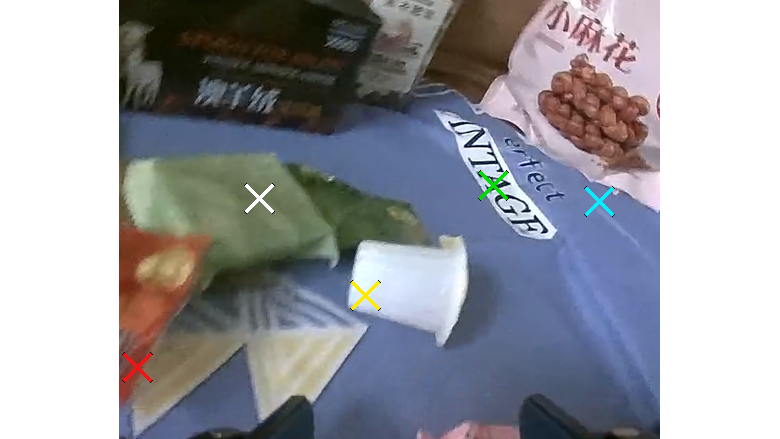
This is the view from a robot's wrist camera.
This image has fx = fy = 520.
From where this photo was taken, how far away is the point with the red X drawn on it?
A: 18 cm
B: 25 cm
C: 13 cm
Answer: C
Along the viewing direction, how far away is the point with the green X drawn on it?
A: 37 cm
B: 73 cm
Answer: A
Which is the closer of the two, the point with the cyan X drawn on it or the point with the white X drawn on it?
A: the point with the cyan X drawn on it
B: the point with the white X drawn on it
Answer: B
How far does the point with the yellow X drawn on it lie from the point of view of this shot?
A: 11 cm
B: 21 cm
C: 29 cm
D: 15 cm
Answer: B
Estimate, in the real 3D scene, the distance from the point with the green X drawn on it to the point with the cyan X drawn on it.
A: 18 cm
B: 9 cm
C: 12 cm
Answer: C
